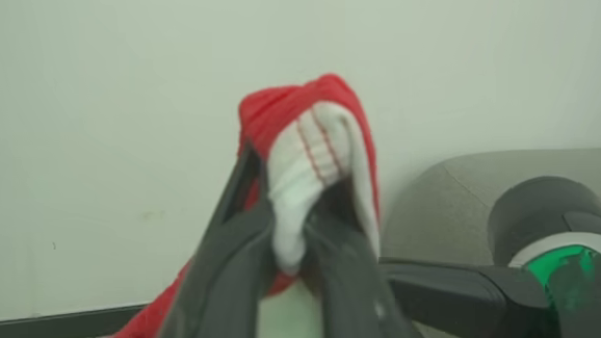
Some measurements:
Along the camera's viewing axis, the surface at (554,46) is 82.5 cm out.
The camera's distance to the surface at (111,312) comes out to 76.4 cm.
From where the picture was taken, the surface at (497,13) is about 75.4 cm away.
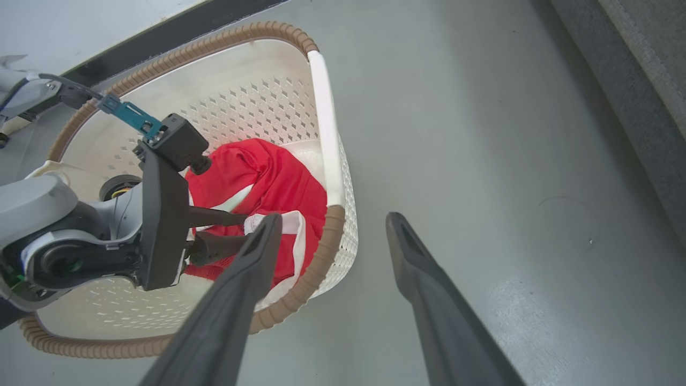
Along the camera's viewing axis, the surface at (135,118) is 17.9 cm out.
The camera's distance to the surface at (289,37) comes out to 19.7 cm.
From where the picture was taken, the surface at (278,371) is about 28.1 cm away.
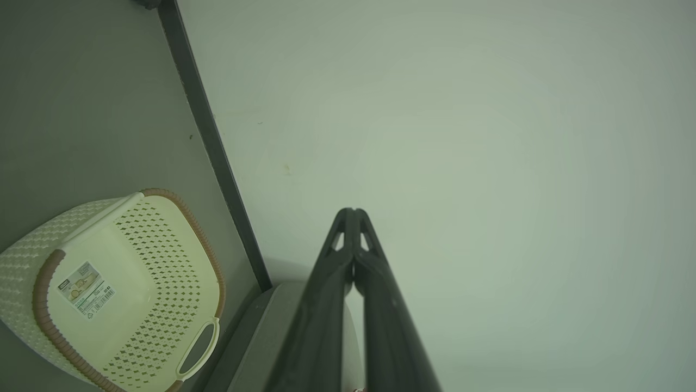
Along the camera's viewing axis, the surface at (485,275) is 76.6 cm out.
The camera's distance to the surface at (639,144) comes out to 54.2 cm.
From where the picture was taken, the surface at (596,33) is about 47.8 cm away.
